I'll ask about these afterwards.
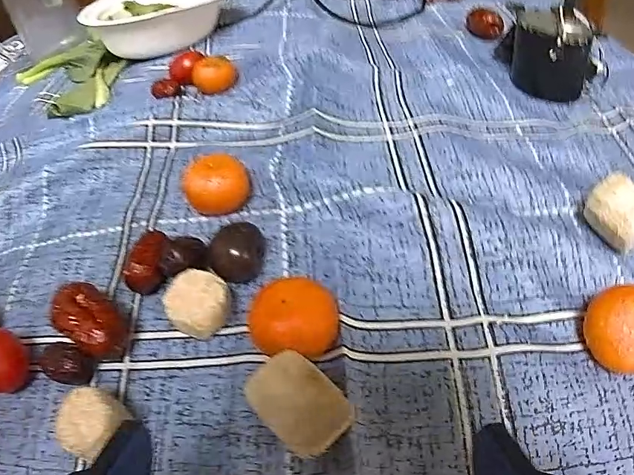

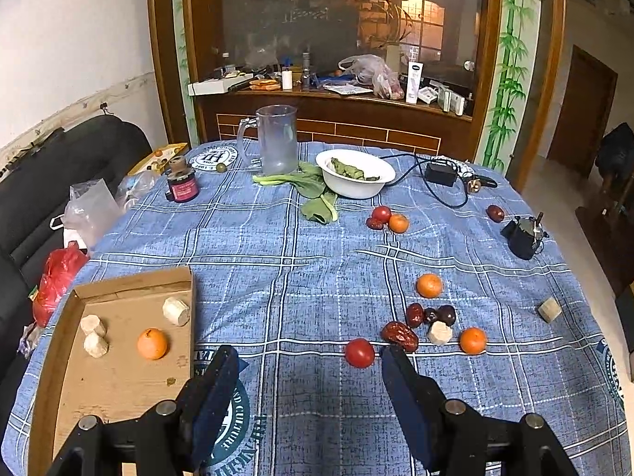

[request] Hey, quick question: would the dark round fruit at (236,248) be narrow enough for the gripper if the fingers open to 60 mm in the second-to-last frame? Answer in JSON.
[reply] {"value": true}
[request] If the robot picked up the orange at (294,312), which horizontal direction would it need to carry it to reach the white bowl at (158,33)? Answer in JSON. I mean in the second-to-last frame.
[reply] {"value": "left"}
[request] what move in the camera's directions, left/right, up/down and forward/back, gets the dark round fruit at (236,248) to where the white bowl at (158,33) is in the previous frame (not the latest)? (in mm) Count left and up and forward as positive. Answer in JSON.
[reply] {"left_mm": 100, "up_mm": 209, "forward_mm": 139}
